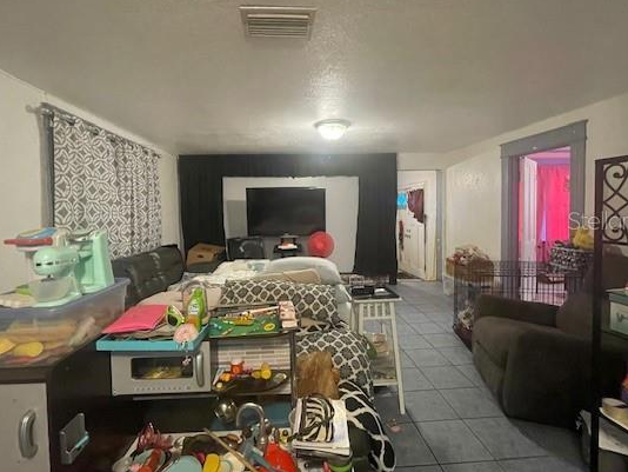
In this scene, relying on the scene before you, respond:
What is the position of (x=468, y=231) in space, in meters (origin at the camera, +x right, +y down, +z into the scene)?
(2.12, -0.08, 4.46)

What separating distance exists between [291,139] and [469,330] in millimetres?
2753

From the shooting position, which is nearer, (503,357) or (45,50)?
(45,50)

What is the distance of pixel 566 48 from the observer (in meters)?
1.63

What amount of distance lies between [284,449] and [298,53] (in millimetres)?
1675

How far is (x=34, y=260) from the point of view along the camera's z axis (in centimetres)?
76

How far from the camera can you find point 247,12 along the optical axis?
47.9 inches

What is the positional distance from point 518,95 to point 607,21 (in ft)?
3.36

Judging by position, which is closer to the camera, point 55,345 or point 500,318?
point 55,345

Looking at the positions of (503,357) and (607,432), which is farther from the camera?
(503,357)

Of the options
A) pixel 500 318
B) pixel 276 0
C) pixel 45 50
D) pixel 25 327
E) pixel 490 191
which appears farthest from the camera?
pixel 490 191

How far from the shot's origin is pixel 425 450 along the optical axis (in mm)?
1864

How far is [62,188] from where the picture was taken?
211 cm

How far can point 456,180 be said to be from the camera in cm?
464

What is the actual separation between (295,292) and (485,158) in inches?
129

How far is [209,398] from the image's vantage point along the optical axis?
1109 millimetres

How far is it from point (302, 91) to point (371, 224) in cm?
333

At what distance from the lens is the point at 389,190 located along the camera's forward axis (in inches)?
203

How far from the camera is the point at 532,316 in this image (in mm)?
2594

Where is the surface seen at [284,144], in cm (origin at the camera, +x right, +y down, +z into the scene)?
(-39, -120, 401)

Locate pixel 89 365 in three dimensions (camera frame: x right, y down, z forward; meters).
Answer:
(-0.60, 0.34, 0.84)

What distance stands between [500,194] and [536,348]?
2.23 m

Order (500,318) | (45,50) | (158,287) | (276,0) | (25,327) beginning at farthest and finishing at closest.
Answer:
(158,287) > (500,318) > (45,50) > (276,0) > (25,327)
